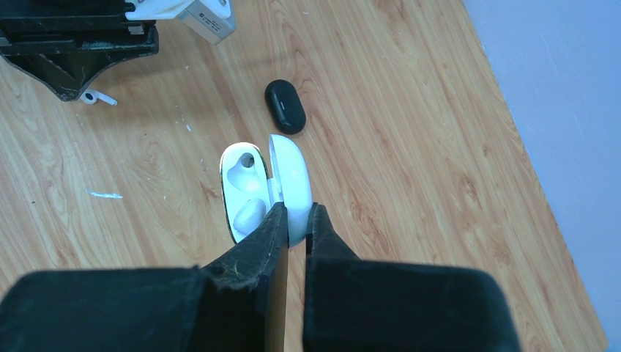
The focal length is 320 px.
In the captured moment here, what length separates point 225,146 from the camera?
0.357 m

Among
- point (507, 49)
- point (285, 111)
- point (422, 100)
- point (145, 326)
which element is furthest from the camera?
point (507, 49)

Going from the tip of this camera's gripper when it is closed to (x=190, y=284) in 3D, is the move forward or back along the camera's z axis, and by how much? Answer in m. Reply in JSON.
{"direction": "back", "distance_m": 0.115}

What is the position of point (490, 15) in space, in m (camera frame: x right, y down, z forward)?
(0.293, -0.255, 0.499)

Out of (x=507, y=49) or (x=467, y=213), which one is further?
(x=507, y=49)

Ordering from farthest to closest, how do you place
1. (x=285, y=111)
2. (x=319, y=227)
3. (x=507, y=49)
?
(x=507, y=49) → (x=285, y=111) → (x=319, y=227)

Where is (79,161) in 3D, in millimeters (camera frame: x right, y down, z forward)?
(-223, -12, 305)

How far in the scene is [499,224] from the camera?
1.597 feet

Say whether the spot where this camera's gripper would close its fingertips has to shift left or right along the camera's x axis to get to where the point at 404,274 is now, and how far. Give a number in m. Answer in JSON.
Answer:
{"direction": "right", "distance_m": 0.016}

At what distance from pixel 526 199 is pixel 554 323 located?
0.201 metres

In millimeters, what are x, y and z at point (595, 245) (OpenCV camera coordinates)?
(460, 113, 496)

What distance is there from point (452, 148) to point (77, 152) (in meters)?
0.478

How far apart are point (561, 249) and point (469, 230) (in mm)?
207

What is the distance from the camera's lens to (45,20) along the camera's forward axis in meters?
0.198

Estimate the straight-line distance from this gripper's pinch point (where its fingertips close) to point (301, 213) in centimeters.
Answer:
2.0

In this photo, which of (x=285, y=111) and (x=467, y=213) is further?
(x=467, y=213)

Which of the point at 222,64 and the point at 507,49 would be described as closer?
the point at 222,64

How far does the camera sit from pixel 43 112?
30.0 cm

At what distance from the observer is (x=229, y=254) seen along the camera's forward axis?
0.284 feet

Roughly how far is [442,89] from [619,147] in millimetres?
243

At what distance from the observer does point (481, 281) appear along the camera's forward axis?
0.034 metres

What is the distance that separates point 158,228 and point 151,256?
0.028 metres

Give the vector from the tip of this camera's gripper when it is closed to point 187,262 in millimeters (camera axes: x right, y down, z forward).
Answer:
(-119, 74, 177)

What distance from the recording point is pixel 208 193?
1.127ft

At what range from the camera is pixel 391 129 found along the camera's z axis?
1.442ft

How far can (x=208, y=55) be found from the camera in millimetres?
364

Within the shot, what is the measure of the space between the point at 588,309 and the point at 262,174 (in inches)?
26.25
